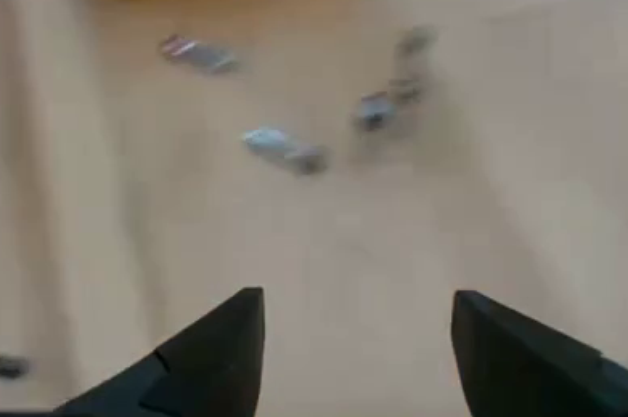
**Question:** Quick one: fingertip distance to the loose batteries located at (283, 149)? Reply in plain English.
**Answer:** The separation between the fingertips and the loose batteries located at (283, 149) measures 186 millimetres.

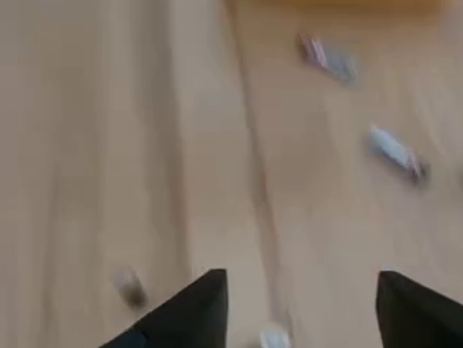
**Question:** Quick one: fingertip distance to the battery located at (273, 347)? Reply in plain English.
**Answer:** The separation between the fingertips and the battery located at (273, 347) measures 122 millimetres.

